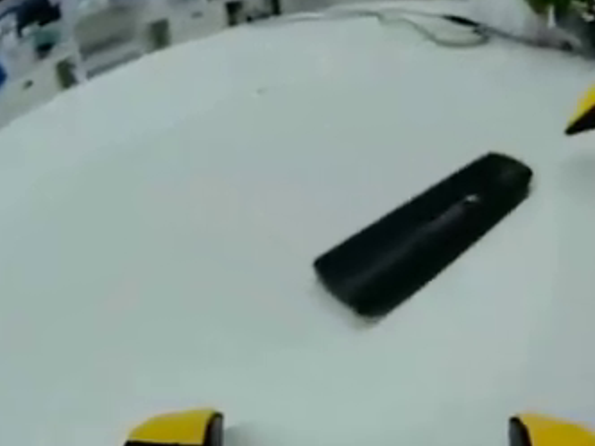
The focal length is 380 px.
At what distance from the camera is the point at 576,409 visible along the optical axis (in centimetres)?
10.4

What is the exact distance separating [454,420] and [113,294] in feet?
0.610

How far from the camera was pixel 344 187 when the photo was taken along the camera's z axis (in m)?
0.243

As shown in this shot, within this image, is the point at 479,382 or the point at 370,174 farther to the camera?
the point at 370,174

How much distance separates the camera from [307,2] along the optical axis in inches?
113.73

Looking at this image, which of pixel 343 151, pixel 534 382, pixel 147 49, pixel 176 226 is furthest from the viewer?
pixel 147 49

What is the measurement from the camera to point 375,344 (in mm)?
150

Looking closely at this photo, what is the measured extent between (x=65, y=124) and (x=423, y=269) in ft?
1.876

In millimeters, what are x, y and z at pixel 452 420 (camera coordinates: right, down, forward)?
(54, 73, 117)

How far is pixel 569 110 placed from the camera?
30.3cm

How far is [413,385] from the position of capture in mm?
132

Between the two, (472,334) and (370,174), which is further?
(370,174)

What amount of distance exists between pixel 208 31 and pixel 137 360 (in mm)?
2798

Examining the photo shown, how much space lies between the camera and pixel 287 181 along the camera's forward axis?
259 millimetres

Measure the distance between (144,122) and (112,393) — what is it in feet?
1.118

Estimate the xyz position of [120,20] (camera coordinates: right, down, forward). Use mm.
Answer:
(-1215, -1286, 2038)

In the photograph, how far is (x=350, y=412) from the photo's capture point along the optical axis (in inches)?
5.08
